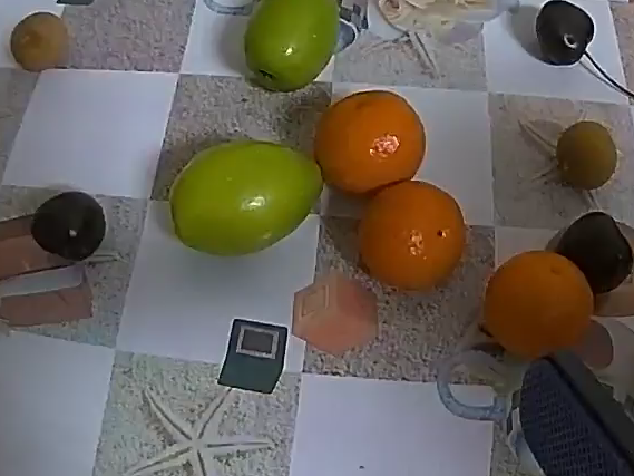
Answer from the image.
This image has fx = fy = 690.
What would you say the width of the green mango at [240, 197] is? 5.2 cm
How far is the small dark round fruit at [72, 222] from me, looking through this camera? 25.0 cm
Would you say the small dark round fruit at [72, 222] is wider than 5 cm? Nope
depth of the green mango at [240, 197] 23.1 cm
